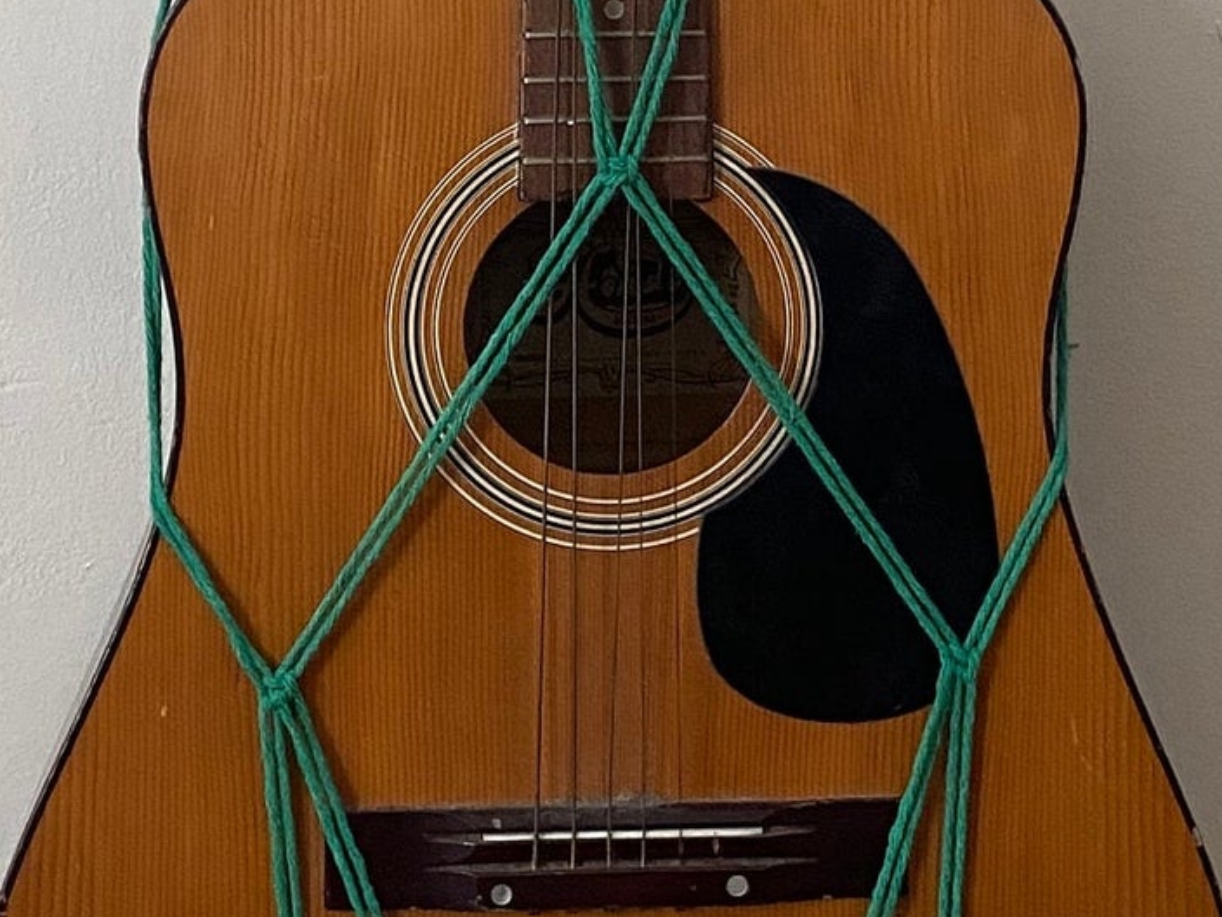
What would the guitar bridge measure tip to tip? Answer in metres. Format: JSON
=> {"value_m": 0.17}
